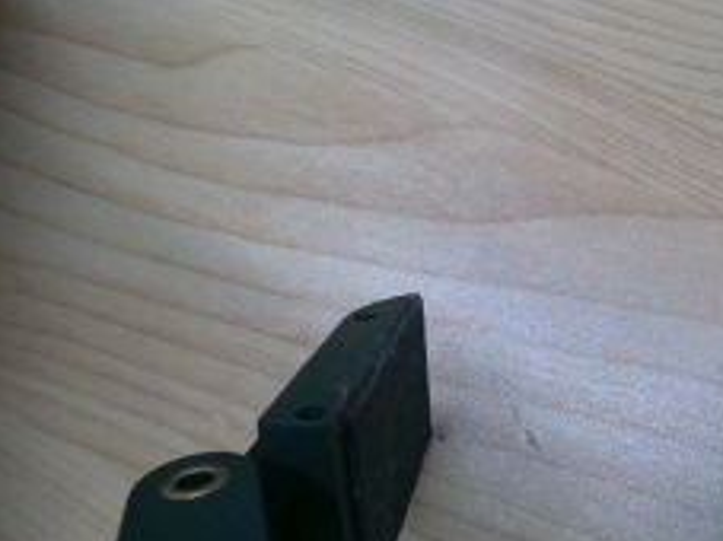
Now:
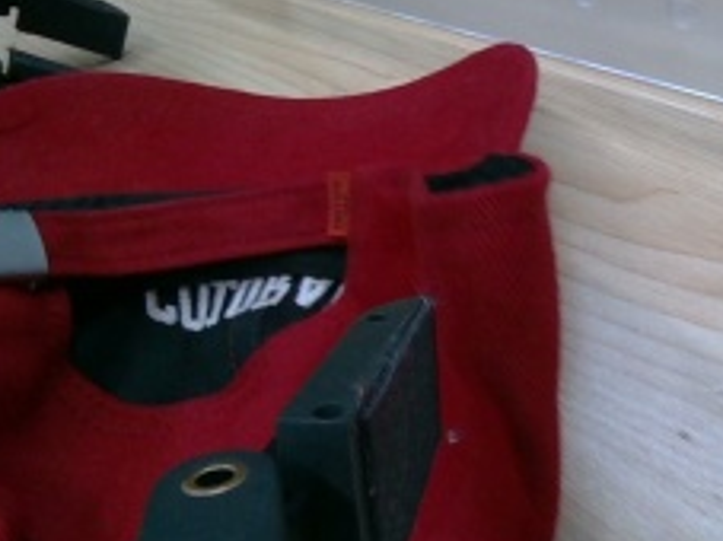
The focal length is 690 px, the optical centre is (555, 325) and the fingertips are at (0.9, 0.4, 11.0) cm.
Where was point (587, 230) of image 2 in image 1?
[114, 113]
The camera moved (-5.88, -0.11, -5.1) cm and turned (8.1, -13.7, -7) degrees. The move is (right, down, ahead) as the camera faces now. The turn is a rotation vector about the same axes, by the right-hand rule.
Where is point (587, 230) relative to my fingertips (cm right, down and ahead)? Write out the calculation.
In image 1: (114, 113)
Lens distortion: small
Without the rotation = (114, 113) rotated by (-8.1, 13.7, 7) degrees = (348, 197)
Shift in x = 348 - 587 = -239 px
Pixels from centre = 348 - 555 = -207 px
Depth = (focal length * move right - pixels from centre * move ahead) / shift = (690 * (-5.88) - (-207) * (-5.1)) / (-239) = (-4057.2 - 1055.7) / (-239) = -5112.9 / (-239) = 21.4 cm
Right of the camera = (x - centre x) * depth / focal length = (587 - 555) * 21.4 / 690 = 1.0 cm
Down from the camera = (y - centre y) * depth / focal length = (230 - 325) * 21.4 / 690 = -2.9 cm
From the fingertips = (right, down, depth) - fingertips = (1.0, -2.9, 21.4) - (0.9, 0.4, 11.0) = (0.1, -3.3, 10.4) cm
Would closing now pinch that exact spot? no
